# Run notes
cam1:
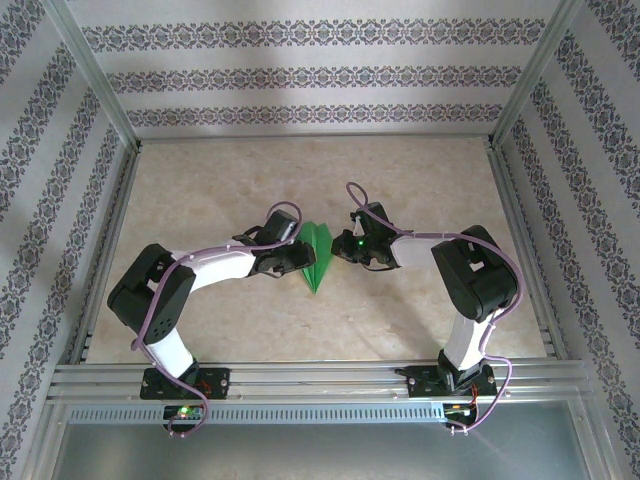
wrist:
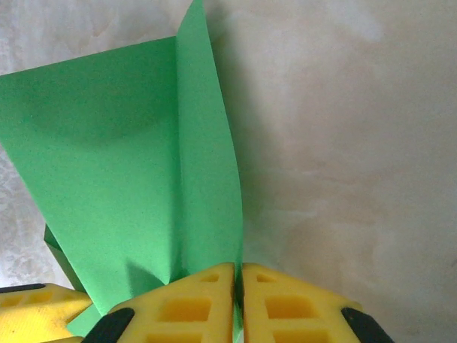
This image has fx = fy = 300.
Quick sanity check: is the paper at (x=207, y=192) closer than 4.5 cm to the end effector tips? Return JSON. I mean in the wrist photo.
{"estimate": true}
